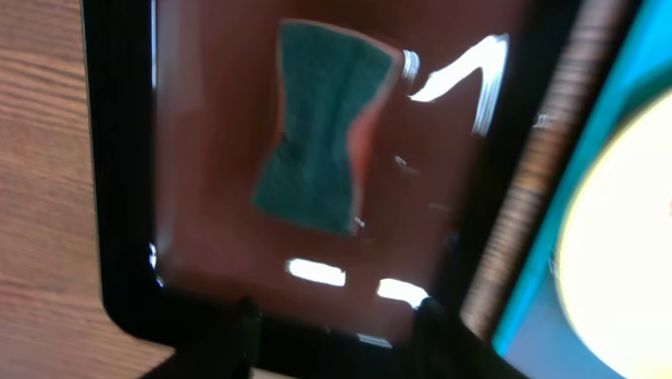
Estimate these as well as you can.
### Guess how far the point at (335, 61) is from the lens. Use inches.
5.9 inches

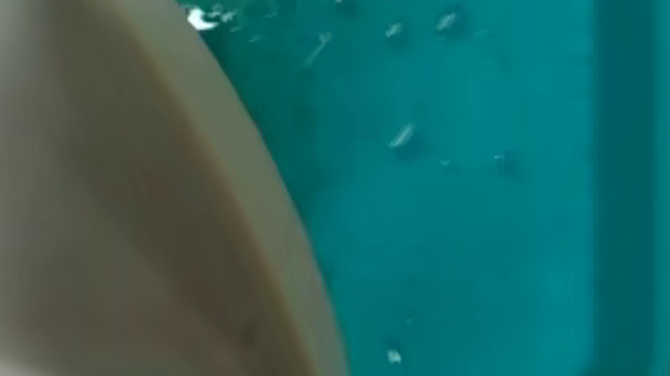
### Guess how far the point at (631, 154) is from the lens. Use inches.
7.6 inches

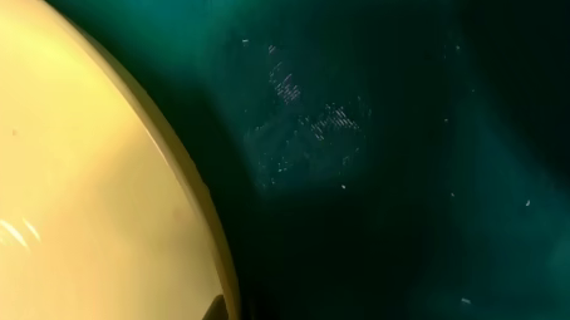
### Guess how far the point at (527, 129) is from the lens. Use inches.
2.9 inches

